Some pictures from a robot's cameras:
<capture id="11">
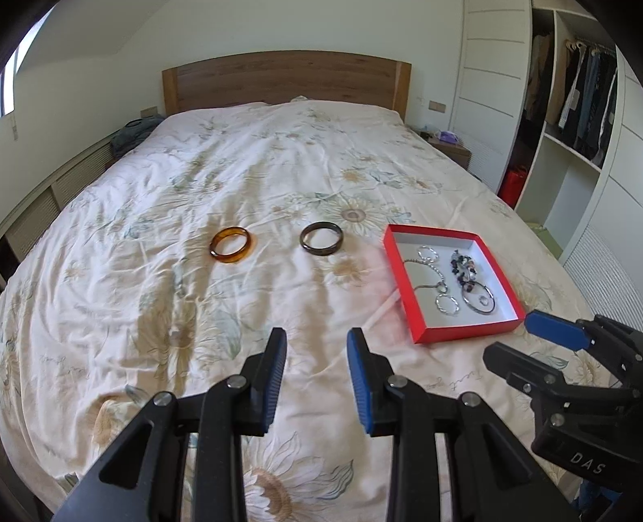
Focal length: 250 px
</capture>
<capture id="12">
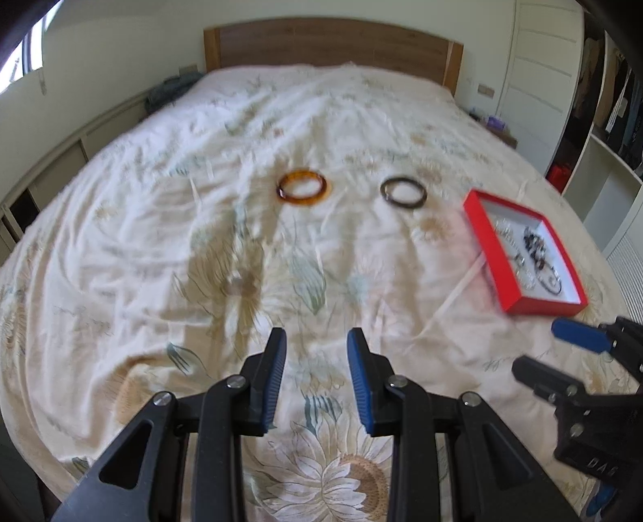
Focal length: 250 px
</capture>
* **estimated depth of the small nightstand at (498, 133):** 1321 millimeters
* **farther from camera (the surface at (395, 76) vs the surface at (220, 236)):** The surface at (395, 76)
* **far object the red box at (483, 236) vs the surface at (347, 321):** The red box at (483, 236)
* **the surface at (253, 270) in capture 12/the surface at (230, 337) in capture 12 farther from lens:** The surface at (253, 270) in capture 12
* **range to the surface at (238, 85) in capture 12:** 1021 millimeters
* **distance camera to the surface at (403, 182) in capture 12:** 386 millimeters
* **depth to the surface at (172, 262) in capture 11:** 354 millimeters
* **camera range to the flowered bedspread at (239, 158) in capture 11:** 737 millimeters
